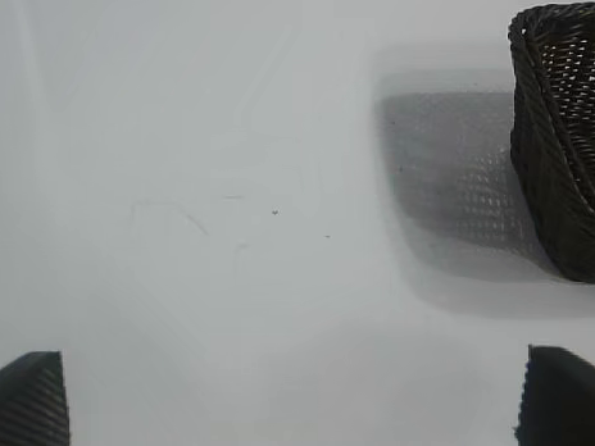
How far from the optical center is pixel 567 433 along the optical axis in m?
0.11

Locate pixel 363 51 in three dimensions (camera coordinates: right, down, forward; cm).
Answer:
(6.0, -15.4, 60.3)

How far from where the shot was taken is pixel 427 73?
0.59 m

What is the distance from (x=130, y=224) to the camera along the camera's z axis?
0.48m

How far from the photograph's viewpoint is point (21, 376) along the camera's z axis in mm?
104

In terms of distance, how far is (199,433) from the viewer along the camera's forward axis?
0.38 meters

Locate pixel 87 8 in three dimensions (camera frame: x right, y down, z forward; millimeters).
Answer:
(-198, -202, 635)

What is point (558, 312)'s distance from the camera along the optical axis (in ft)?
1.46

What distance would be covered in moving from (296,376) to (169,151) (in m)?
0.22

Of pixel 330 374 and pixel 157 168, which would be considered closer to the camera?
pixel 330 374

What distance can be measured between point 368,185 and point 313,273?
0.09m

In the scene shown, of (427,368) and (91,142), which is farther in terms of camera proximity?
(91,142)

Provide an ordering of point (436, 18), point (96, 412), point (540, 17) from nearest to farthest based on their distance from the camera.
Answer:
point (96, 412), point (540, 17), point (436, 18)

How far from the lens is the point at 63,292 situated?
17.43 inches

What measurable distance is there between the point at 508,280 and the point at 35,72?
427 millimetres

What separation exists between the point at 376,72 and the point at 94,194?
0.26 meters

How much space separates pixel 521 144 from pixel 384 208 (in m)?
0.12

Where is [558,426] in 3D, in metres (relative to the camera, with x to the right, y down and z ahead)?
(0.044, 0.034, 0.110)

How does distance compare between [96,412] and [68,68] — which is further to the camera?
[68,68]

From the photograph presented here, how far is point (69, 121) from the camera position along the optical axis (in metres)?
0.55

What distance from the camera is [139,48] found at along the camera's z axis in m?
0.60

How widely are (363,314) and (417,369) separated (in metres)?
0.05

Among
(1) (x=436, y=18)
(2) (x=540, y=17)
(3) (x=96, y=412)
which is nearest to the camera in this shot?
(3) (x=96, y=412)
